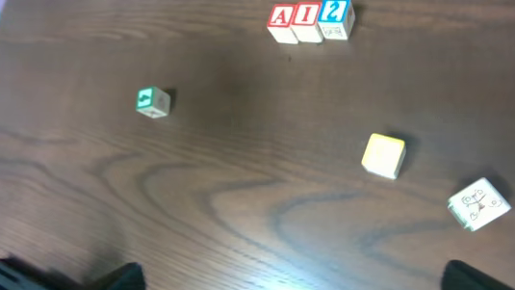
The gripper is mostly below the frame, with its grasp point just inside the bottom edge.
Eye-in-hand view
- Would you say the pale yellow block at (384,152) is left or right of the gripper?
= right
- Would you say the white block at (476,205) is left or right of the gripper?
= right
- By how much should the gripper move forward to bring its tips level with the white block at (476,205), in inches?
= 5.2
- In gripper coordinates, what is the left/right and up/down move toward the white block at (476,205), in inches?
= right by 5.6, down by 2.0
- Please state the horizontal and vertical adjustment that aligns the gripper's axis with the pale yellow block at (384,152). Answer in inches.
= right by 3.2, down by 1.0
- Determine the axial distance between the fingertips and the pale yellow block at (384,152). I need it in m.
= 0.180
